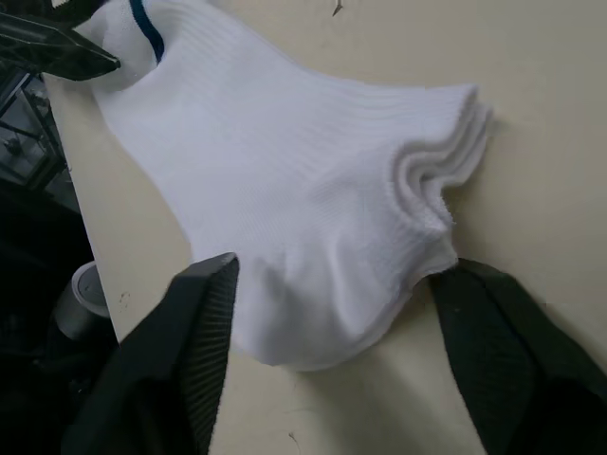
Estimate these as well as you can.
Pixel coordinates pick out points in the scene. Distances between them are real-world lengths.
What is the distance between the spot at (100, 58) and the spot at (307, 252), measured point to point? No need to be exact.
About 17 centimetres
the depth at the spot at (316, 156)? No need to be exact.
About 12 centimetres
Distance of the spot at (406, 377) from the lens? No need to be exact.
About 10 centimetres
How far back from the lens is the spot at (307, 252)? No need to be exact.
About 11 centimetres
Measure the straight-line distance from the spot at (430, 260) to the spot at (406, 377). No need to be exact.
About 3 centimetres
